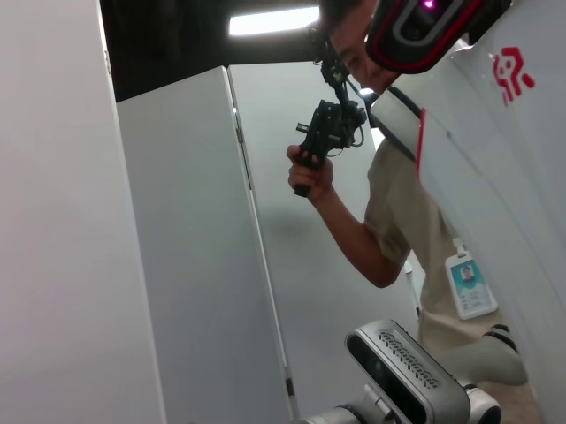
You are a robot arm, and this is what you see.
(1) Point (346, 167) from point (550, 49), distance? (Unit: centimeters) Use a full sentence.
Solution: The segment joining point (346, 167) and point (550, 49) has a length of 111.6 centimeters.
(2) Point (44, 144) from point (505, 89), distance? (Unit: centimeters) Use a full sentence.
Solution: The segment joining point (44, 144) and point (505, 89) has a length of 71.3 centimeters.
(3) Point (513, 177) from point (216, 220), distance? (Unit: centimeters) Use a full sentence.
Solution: The segment joining point (513, 177) and point (216, 220) has a length of 103.6 centimeters.
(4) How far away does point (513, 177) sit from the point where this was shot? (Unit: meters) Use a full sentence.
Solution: The camera sees point (513, 177) at a depth of 0.328 meters.
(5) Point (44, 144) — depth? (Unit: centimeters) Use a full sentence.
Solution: In camera coordinates, point (44, 144) has a depth of 82.8 centimeters.
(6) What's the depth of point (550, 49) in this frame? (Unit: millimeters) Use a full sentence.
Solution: Point (550, 49) sits 261 millimeters from the camera.
